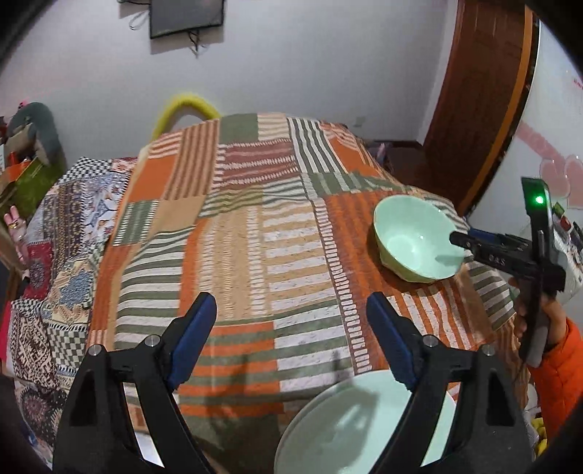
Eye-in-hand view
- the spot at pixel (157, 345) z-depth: 2.7in.
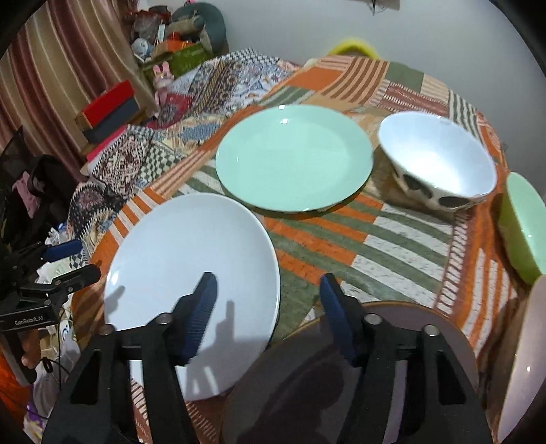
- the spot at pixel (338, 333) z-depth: 3.3in.
